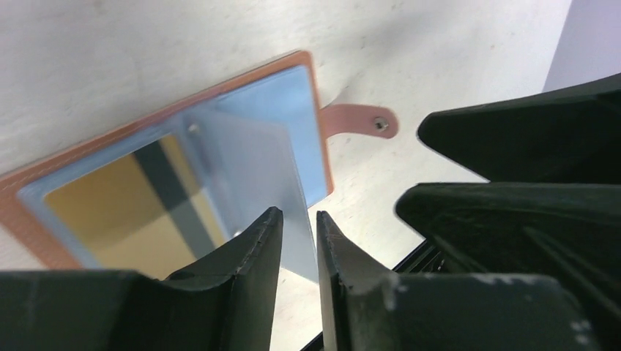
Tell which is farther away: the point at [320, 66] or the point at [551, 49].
the point at [551, 49]
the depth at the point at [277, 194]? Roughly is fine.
approx. 15 cm
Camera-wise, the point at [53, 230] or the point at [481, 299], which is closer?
the point at [481, 299]
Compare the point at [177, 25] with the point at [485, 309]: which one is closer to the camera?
the point at [485, 309]
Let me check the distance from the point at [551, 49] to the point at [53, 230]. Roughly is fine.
approx. 60 cm
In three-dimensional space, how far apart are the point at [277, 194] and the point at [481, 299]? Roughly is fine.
approx. 13 cm
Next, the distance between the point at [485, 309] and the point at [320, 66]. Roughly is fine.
approx. 18 cm
